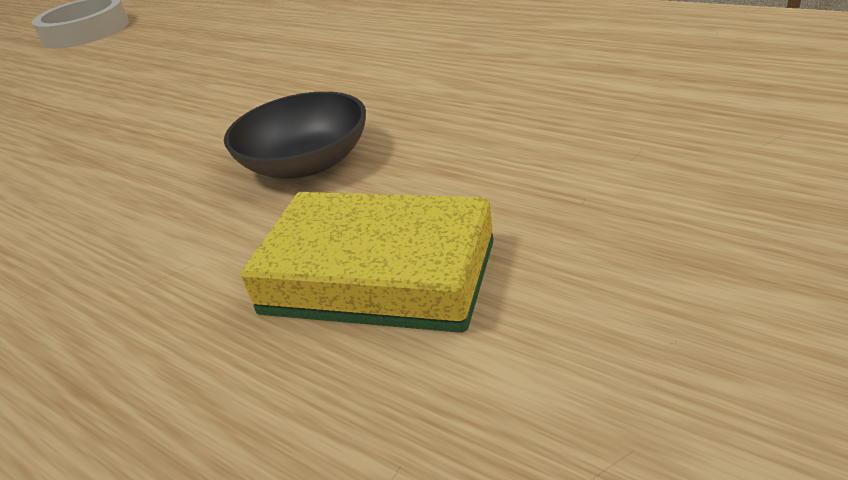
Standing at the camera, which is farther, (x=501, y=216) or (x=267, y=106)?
(x=267, y=106)

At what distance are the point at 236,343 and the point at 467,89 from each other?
10.49 inches

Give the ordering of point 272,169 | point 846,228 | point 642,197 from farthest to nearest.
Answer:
point 272,169 → point 642,197 → point 846,228

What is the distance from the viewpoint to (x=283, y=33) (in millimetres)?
645

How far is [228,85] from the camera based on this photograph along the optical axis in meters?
0.56

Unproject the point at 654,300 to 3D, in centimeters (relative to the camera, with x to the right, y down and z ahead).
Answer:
(10.0, 2.6, 29.0)

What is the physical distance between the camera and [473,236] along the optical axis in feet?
0.98

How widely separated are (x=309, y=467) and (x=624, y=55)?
383 millimetres

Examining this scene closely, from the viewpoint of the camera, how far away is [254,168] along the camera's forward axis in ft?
1.30

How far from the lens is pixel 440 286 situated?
277 mm

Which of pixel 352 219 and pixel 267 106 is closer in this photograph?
pixel 352 219

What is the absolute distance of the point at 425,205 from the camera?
0.33 metres

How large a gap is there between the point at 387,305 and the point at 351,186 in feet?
0.42

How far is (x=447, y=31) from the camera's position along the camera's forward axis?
586 millimetres

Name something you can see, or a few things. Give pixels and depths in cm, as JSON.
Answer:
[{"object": "sponge", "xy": [374, 260], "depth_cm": 29.6}]

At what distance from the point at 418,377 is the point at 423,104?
0.25 meters

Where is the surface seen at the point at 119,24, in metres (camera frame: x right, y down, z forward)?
(-0.333, -0.236, 0.731)

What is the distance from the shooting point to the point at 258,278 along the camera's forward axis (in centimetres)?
30.2
